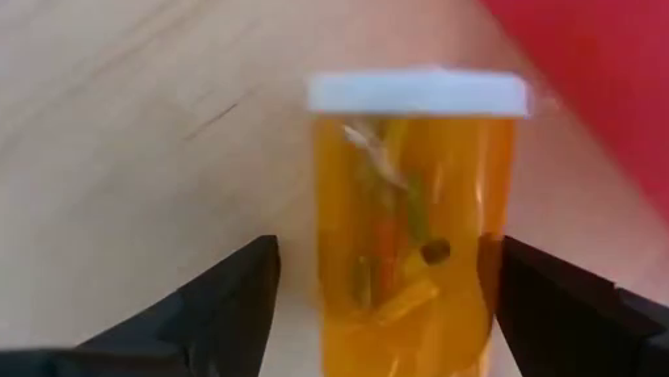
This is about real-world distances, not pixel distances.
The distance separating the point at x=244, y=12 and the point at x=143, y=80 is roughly 3 cm.
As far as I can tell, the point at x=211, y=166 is 10 cm from the camera.
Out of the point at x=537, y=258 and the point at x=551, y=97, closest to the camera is the point at x=537, y=258.
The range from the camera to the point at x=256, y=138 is 10 cm.
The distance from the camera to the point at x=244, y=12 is 10 cm.
